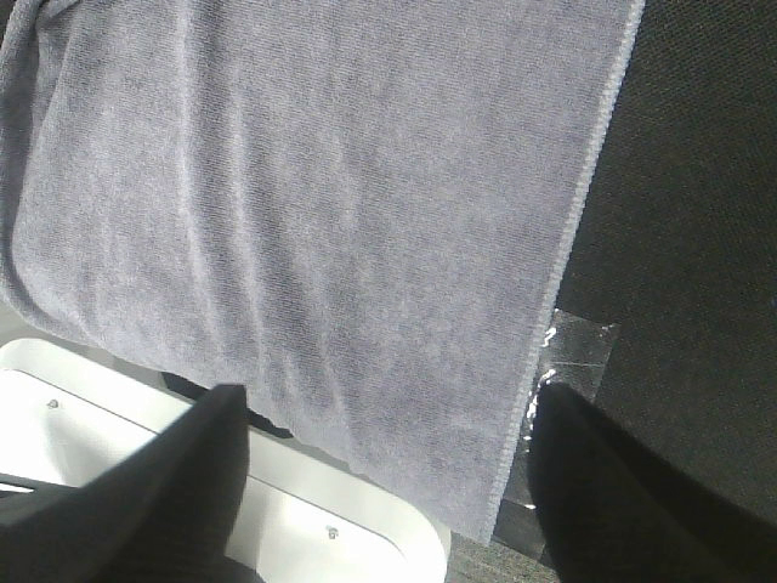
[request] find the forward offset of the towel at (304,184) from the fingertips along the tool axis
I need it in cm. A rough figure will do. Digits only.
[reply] 18
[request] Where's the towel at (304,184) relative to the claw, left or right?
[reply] left
